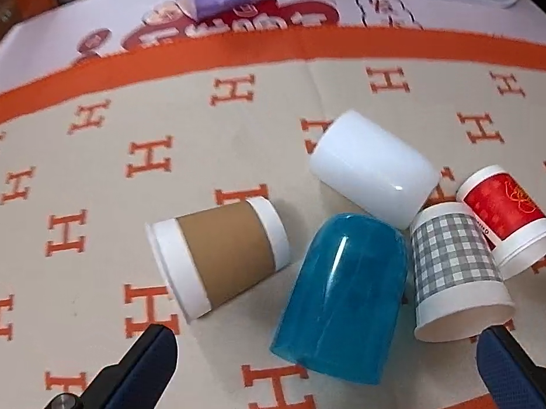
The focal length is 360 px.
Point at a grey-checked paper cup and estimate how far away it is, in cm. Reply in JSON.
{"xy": [458, 275], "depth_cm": 21.3}
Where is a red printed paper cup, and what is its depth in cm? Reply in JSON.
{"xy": [508, 214], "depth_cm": 24.3}
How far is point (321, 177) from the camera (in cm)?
28.9
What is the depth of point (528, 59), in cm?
44.5
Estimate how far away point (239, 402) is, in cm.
22.5
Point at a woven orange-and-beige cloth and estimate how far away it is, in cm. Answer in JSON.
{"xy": [90, 158], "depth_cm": 30.8}
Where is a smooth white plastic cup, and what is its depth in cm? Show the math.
Pixel: (371, 167)
Opposite edges: (322, 134), (424, 204)
Span in pixels = √((424 - 322)² + (204 - 134)²) = 124 px
True span ≈ 9.3 cm
Depth = focal length × true span / span in pixels = 360 × 9.3 / 124 = 27.0 cm
